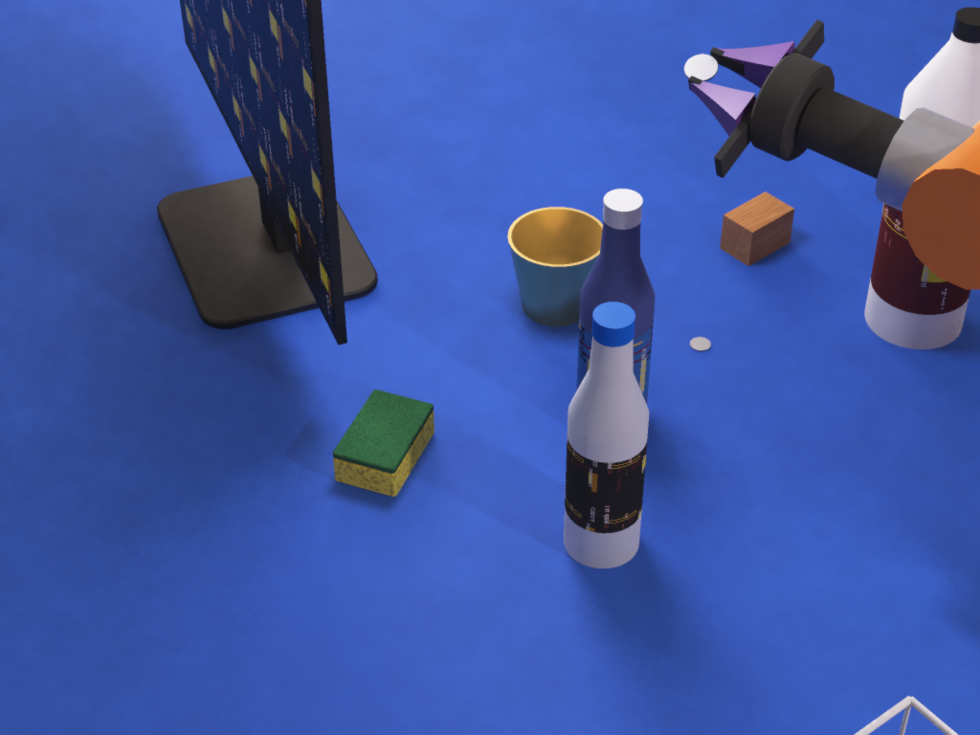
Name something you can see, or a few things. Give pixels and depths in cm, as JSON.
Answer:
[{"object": "cup", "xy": [553, 245], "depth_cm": 158.2}, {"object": "monitor", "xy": [286, 163], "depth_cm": 142.6}]

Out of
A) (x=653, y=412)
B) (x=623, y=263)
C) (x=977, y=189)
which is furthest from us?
(x=653, y=412)

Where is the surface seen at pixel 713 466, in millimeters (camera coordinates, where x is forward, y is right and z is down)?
(1422, 186, 82)

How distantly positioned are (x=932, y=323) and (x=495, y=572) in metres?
0.472

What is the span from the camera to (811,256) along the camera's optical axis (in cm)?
163.8

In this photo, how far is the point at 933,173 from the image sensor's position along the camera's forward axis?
106.9cm

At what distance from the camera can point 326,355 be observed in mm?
1531

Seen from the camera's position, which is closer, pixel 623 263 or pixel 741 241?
pixel 623 263

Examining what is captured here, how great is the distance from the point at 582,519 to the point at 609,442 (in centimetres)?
8.8

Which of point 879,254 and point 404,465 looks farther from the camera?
point 879,254

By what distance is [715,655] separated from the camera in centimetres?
127.1

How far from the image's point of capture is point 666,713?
1231 mm

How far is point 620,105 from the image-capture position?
184.2 centimetres

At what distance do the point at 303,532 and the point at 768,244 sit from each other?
0.551 m

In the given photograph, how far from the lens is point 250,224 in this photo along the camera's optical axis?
1664mm

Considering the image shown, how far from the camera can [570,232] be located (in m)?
1.573

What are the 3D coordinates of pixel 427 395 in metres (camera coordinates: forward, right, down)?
(1.490, -0.055, 0.025)

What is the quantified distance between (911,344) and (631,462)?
0.390m
